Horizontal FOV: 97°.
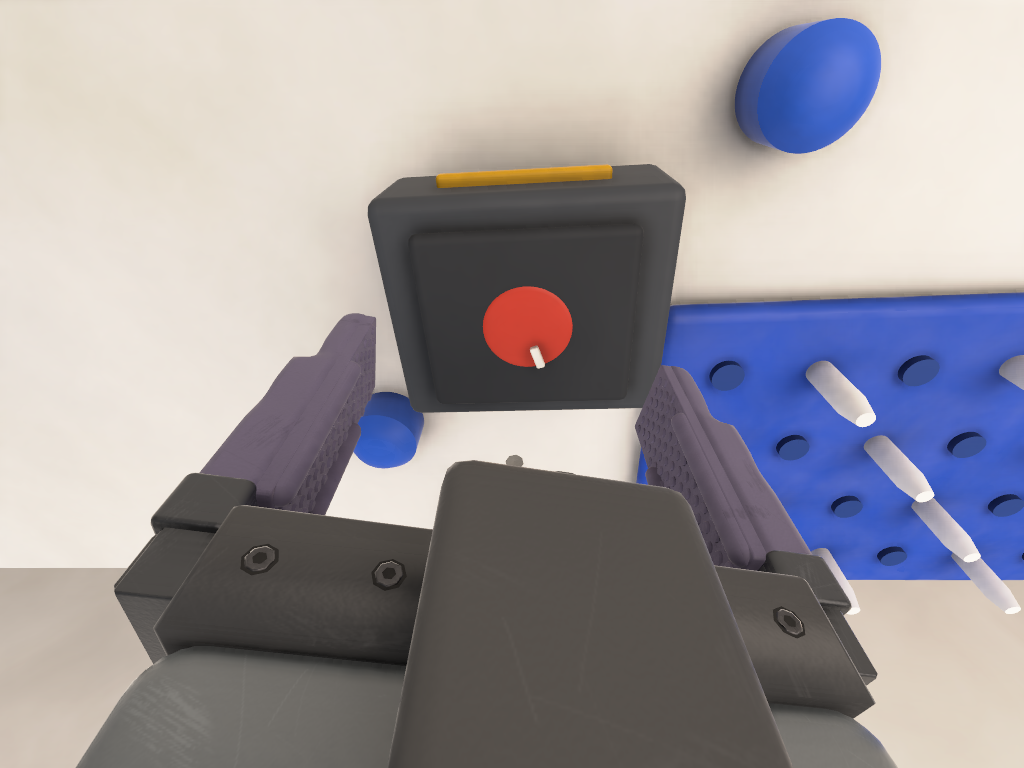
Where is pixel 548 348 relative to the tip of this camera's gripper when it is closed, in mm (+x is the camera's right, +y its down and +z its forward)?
(16, -13, 49)

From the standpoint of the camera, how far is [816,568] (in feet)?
0.30

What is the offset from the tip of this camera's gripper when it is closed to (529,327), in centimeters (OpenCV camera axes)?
(0.7, -2.2, 4.3)

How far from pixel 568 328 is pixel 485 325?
0.04 m

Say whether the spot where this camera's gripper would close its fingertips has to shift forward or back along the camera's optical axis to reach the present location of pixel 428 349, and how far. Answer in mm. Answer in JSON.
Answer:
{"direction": "forward", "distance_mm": 54}

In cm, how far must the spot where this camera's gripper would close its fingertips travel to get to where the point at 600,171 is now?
9.8

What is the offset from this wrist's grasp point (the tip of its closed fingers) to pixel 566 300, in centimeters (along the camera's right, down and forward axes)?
(2.2, -3.2, 3.6)

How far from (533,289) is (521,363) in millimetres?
37

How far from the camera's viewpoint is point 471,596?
1.63 inches

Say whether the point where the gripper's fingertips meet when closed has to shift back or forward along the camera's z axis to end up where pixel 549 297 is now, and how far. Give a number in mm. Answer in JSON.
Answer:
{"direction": "forward", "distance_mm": 35}

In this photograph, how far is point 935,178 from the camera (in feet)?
0.80

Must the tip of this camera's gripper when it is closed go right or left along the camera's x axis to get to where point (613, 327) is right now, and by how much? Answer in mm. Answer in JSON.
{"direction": "right", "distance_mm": 44}

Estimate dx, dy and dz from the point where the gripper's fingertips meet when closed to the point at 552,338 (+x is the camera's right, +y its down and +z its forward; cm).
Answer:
(1.7, -1.7, 4.6)

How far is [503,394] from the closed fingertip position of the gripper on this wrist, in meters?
0.07

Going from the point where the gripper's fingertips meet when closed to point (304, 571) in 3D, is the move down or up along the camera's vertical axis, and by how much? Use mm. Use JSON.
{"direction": "down", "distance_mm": 29}

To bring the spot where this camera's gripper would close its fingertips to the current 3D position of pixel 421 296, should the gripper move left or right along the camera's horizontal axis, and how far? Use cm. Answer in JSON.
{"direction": "left", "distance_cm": 4.0}

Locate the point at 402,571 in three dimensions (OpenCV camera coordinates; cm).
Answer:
(-1.6, 2.7, 6.5)

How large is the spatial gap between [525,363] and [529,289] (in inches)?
1.44

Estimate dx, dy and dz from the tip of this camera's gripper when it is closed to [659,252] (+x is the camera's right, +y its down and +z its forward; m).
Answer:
(0.060, -0.051, 0.031)

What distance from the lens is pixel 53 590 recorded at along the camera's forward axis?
1.44m
